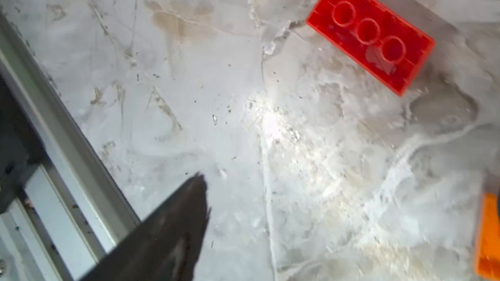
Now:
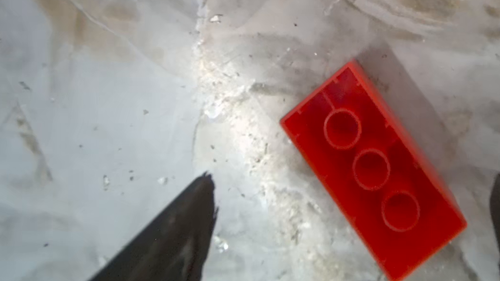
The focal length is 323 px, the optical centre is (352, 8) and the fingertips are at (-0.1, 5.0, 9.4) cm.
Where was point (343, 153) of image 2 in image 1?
[347, 27]
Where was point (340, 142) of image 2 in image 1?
[344, 22]
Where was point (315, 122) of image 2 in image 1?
[327, 16]
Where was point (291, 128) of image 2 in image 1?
[313, 23]
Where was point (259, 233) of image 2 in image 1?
[317, 119]
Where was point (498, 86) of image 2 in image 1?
out of view
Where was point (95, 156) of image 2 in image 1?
[205, 104]
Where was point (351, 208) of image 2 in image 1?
[361, 59]
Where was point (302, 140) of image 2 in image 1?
[321, 28]
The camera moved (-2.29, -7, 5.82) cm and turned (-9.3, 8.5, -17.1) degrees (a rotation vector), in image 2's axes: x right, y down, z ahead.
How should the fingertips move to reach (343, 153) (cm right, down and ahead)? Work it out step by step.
Same point in image 1: (347, 27)
Lens distortion: small
With the camera's turn undone = (347, 27) rotated by (9.3, -8.5, 17.1) degrees = (301, -35)
Shift in y = -35 - 153 = -188 px
Pixels from centre = -35 - 8 = -43 px
Depth = (focal length * move down - pixels from centre * move ahead) / shift = (323 * (-7) - (-43) * 5.82) / (-188) = (-2261 - (-250.26)) / (-188) = -2010.74 / (-188) = 10.7 cm
Right of the camera ~ -0.3 cm
Down from the camera ~ 4.5 cm
From the fingertips = (right, down, depth) - fingertips = (-0.3, 4.5, 10.7) - (-0.1, 5.0, 9.4) = (-0.2, -0.5, 1.3) cm
Is that point where the fingertips would close? maybe
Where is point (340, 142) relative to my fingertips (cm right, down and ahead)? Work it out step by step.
Same point in image 1: (344, 22)
Lens distortion: small
With the camera's turn undone = (344, 22) rotated by (9.3, -8.5, 17.1) degrees = (300, -40)
Shift in y = -40 - 142 = -182 px
Pixels from centre = -40 - 8 = -48 px
Depth = (focal length * move down - pixels from centre * move ahead) / shift = (323 * (-7) - (-48) * 5.82) / (-182) = (-2261 - (-279.36)) / (-182) = -1981.64 / (-182) = 10.9 cm
Right of the camera ~ -0.4 cm
Down from the camera ~ 4.2 cm
From the fingertips = (right, down, depth) - fingertips = (-0.4, 4.2, 10.9) - (-0.1, 5.0, 9.4) = (-0.3, -0.8, 1.5) cm
Is that point where the fingertips would close? no
